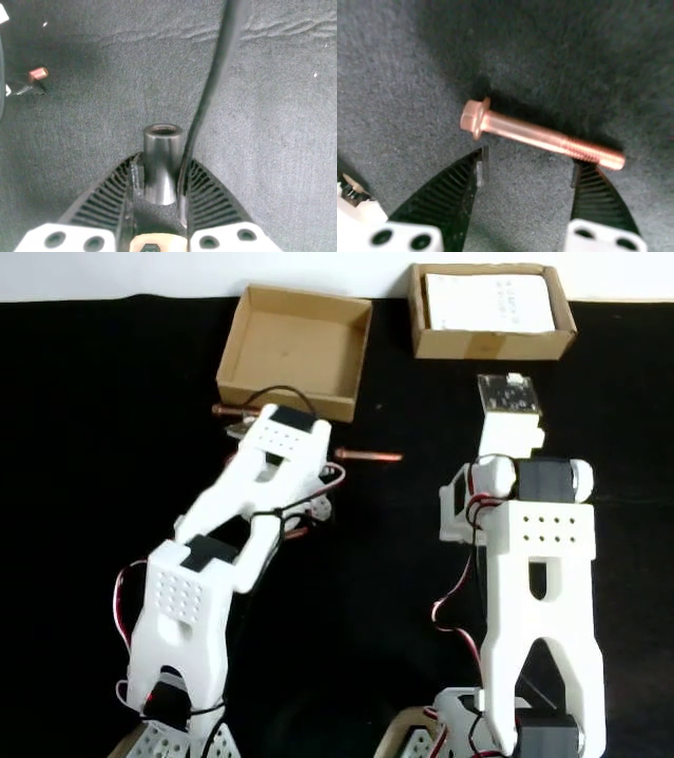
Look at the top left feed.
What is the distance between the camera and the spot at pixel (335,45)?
22.7 centimeters
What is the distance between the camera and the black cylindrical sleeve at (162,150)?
11.2 centimeters
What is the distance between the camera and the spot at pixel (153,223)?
27.0 centimeters
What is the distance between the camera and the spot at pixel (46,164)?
26.0 centimeters
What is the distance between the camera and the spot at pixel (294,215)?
26.3 centimeters
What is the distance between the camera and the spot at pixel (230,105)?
24.1 centimeters
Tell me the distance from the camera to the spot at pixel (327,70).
23.2 centimeters
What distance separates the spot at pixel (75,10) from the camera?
22.8 centimeters
